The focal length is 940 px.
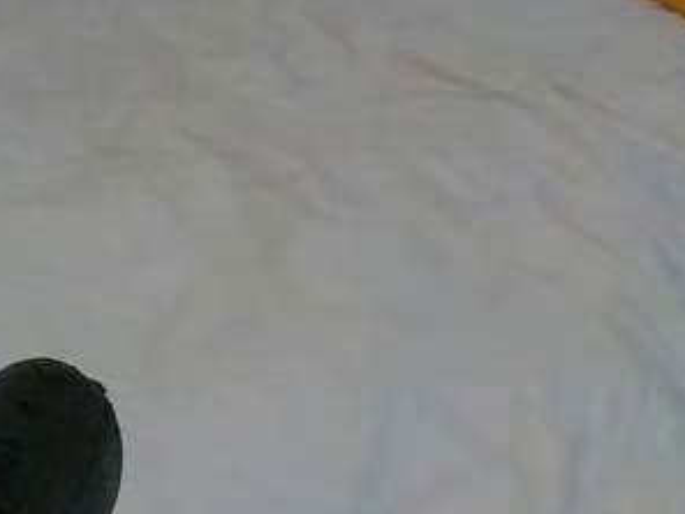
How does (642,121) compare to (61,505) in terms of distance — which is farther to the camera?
(642,121)

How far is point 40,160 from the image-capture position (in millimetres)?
586

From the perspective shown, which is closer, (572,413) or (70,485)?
(70,485)

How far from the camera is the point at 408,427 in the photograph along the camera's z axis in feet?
1.139

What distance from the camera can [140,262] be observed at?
1.536ft

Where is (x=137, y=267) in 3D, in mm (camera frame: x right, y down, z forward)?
(-101, 6, 466)

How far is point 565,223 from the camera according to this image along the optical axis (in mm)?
475

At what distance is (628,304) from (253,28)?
0.486 meters

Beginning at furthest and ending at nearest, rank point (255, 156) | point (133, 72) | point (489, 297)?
point (133, 72) > point (255, 156) > point (489, 297)

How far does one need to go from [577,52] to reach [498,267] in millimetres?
313

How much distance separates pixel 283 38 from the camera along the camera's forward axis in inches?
30.29

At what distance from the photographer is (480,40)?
2.405 feet

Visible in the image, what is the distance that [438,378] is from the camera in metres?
0.371

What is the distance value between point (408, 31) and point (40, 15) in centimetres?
34.6

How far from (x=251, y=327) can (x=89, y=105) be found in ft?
1.037

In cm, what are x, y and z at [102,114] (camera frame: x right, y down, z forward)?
(-16.1, -9.4, 64.6)

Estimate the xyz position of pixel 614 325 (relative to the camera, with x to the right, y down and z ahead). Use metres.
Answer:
(0.115, 0.029, 0.394)

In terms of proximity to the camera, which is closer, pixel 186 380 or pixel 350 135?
pixel 186 380

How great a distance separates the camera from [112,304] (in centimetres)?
43.8

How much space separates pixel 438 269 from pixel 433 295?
0.077 ft

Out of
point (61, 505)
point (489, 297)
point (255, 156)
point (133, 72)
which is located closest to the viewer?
point (61, 505)

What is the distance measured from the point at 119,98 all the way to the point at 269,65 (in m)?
0.115

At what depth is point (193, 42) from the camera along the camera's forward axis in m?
0.772
